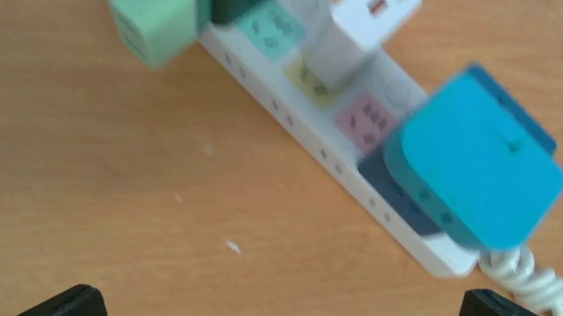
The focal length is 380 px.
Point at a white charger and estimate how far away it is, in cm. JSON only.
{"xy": [384, 0], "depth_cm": 19.1}
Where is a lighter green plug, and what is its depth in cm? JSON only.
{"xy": [161, 8], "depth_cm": 17.6}
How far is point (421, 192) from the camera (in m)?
0.152
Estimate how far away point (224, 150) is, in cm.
23.9
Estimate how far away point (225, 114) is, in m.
0.245
